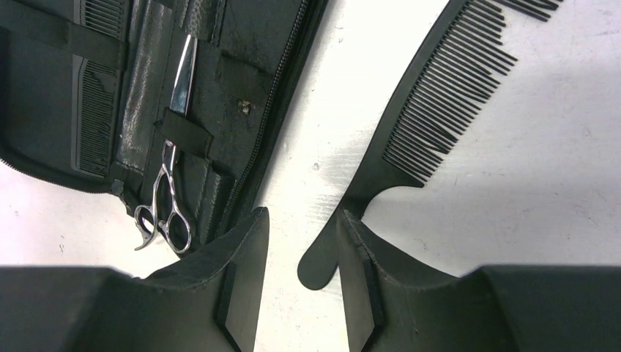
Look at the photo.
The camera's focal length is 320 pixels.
Operator: How far from the camera would you say point 224,265 is?
Robot: The camera is 80 millimetres from point 224,265.
Operator: Which of point 595,39 and point 417,187 is the camera farther from?
Robot: That's point 417,187.
Operator: What's the distance to point 375,109 from the camera position?
Robot: Roughly 155 millimetres.
